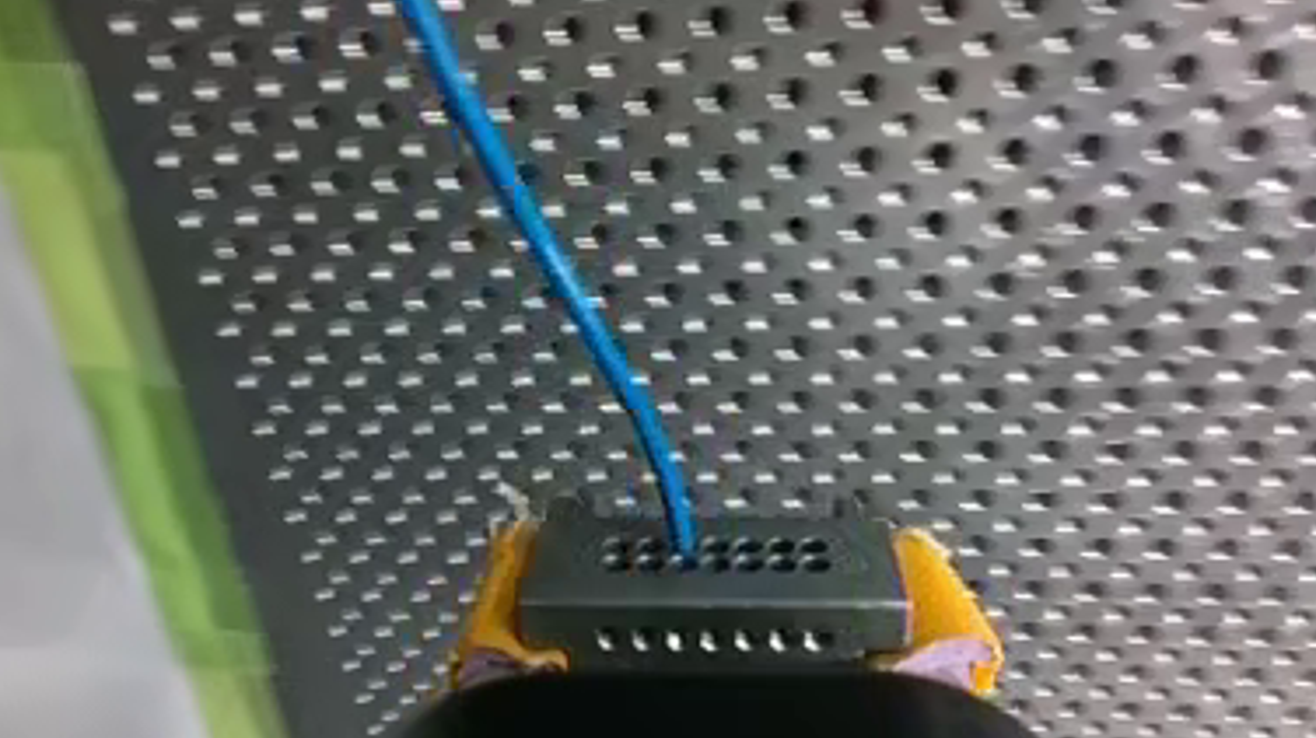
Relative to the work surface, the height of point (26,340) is 0.0 cm.
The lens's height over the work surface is 27.4 cm.
